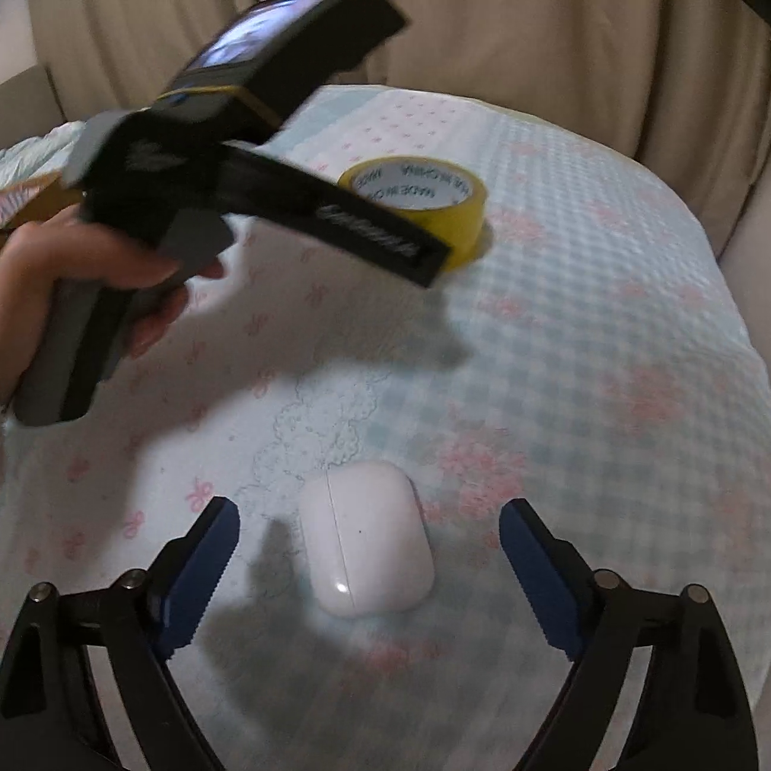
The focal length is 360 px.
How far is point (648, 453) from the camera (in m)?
0.131
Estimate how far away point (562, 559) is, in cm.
7.4
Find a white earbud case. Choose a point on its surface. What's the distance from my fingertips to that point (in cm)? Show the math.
Where the fingertips would meet: pixel (369, 503), depth ≈ 12.9 cm
White earbud case: pixel (366, 537), depth ≈ 11.4 cm
Ahead = object depth − fingertip depth = 11.4 − 12.9 = -1.5 cm
Right of the fingertips ≈ -0.1 cm
Down from the fingertips ≈ 0.8 cm
Straight-line distance = √(ahead² + right² + down²) = √((-1.5)² + (-0.1)² + 0.8²) = 1.7 cm
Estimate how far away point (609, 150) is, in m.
0.337
